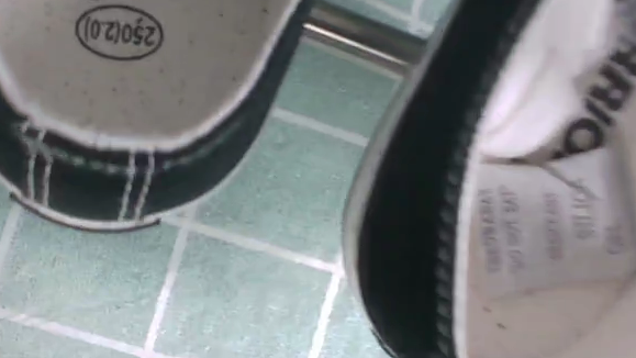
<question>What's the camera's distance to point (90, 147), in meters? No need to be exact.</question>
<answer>0.13 meters.</answer>
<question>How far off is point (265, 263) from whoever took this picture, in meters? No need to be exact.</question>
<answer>0.29 meters.</answer>
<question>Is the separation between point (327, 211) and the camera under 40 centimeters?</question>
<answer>Yes.</answer>
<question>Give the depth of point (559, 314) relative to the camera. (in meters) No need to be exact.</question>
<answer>0.20 meters.</answer>
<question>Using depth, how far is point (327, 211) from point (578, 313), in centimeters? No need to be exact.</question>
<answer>11 centimeters.</answer>
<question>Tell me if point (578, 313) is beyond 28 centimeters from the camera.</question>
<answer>No.</answer>
